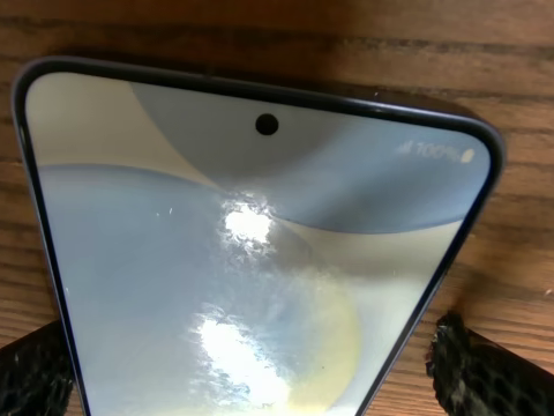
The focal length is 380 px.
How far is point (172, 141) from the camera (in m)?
0.064
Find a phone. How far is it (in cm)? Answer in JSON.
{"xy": [257, 209], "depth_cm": 7.1}
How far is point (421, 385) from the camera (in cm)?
10.8
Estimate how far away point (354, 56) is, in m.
0.057
